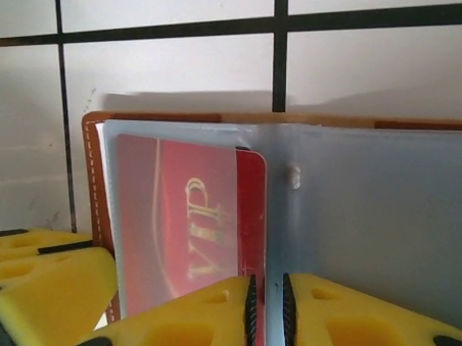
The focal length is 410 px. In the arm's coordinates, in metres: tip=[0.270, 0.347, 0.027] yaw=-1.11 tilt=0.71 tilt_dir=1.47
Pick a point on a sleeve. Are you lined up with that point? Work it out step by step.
Sleeve: at (425, 225)
Spot straight below the gripper: (276, 291)
Gap right in the image ≈ 0.032 m
Gap up in the image ≈ 0.020 m
Image right, in the arm's axes = (cos(yaw), sin(yaw)) = (cos(-1.11), sin(-1.11)) = (0.445, -0.896)
Image up, in the arm's axes = (-sin(yaw), cos(yaw)) = (0.896, 0.445)
Move = gap right · image right + gap up · image up = 0.032 · (0.445, -0.896) + 0.020 · (0.896, 0.445) = (0.032, -0.020) m
Target = tip + move = (0.270, 0.347) + (0.032, -0.020) = (0.302, 0.327) m
Length of the move = √(0.032² + (-0.020)²) = 0.038 m
Lined up (within 0.02 m)? 0.038 ≥ 0.02, so no
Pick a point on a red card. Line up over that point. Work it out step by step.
Red card: at (185, 215)
Spot straight below the gripper: (276, 291)
Gap right in the image ≈ -0.028 m
Gap up in the image ≈ 0.015 m
Image right, in the arm's axes = (cos(yaw), sin(yaw)) = (cos(-1.11), sin(-1.11)) = (0.445, -0.896)
Image up, in the arm's axes = (-sin(yaw), cos(yaw)) = (0.896, 0.445)
Move = gap right · image right + gap up · image up = -0.028 · (0.445, -0.896) + 0.015 · (0.896, 0.445) = (0.001, 0.032) m
Target = tip + move = (0.270, 0.347) + (0.001, 0.032) = (0.271, 0.379) m
Length of the move = √(0.001² + 0.032²) = 0.032 m
Lined up before the move (within 0.02 m)? 0.032 ≥ 0.02, so no
